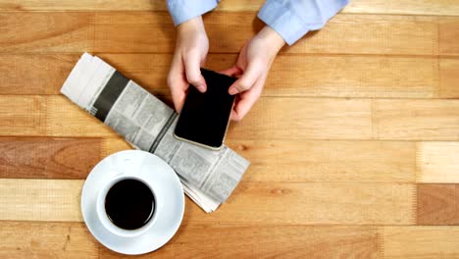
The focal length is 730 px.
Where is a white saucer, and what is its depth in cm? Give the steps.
Position in the image: (162, 197)
Opposite edges: (99, 162), (171, 237)
Size in pixels = sqrt((171 - 99)^2 + (237 - 162)^2) = 104 px
True size: about 15.1 cm
Distance from the camera = focal length * true size / size in pixels = 730 * 15.1 / 104 = 106.0 cm
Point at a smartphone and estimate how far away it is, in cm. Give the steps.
Position in the image: (206, 112)
Opposite edges: (194, 143), (221, 74)
Size in pixels = sqrt((221 - 194)^2 + (143 - 74)^2) = 74 px
True size: about 10.5 cm
Distance from the camera = focal length * true size / size in pixels = 730 * 10.5 / 74 = 103.6 cm
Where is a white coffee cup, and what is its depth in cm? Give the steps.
Position in the image: (102, 204)
Opposite edges: (123, 235), (125, 161)
Size in pixels = sqrt((125 - 123)^2 + (235 - 161)^2) = 74 px
True size: about 10.5 cm
Distance from the camera = focal length * true size / size in pixels = 730 * 10.5 / 74 = 103.6 cm
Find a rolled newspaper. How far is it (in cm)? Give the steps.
Position in the image: (153, 129)
Opposite edges: (73, 69), (231, 190)
Size in pixels = sqrt((231 - 73)^2 + (190 - 69)^2) = 199 px
True size: about 30.0 cm
Distance from the camera = focal length * true size / size in pixels = 730 * 30.0 / 199 = 110.1 cm
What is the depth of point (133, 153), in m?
1.057
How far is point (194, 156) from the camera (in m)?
1.085
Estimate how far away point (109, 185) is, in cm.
103.4
